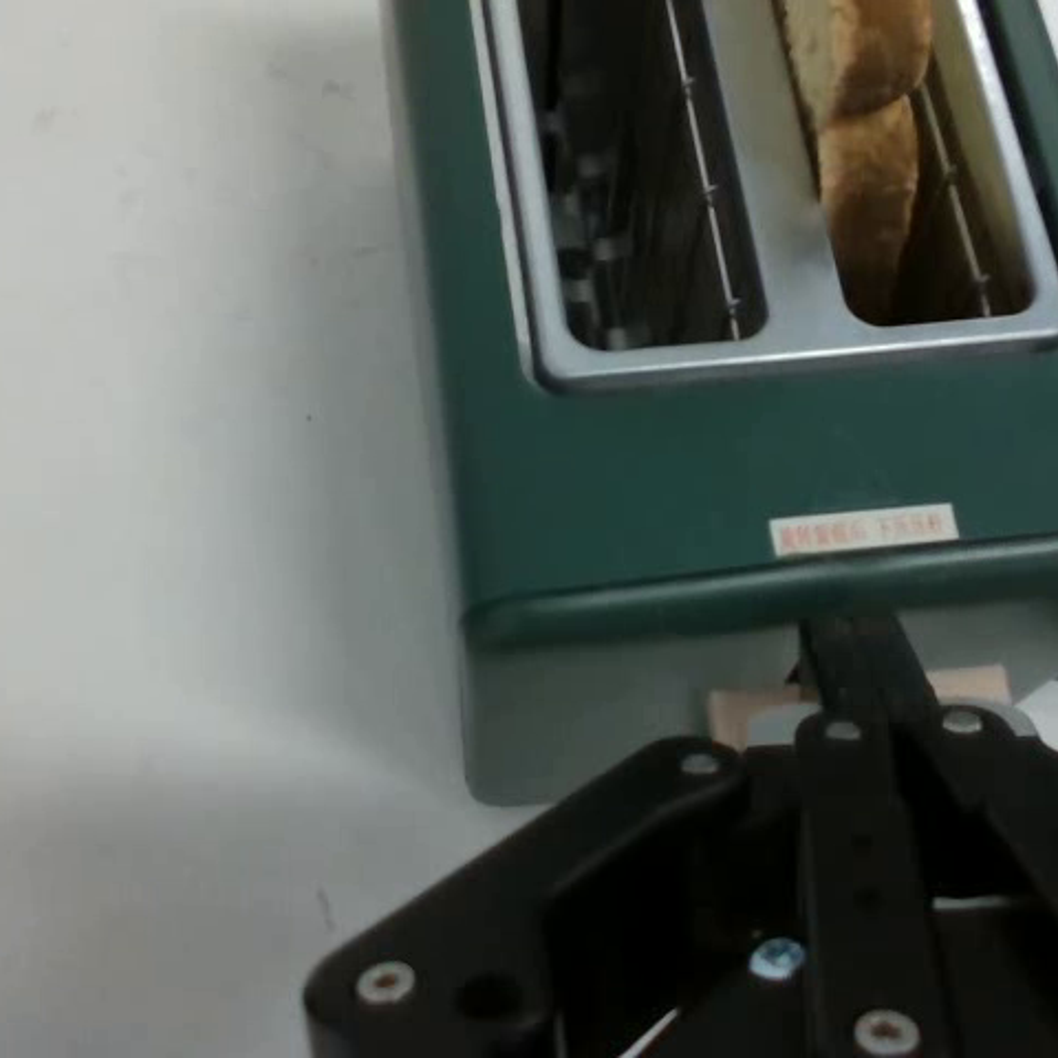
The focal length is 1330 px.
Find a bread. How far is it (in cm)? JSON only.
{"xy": [869, 155], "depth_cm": 22.5}
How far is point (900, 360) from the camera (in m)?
0.223
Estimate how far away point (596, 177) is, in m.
0.338
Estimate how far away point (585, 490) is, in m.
0.210
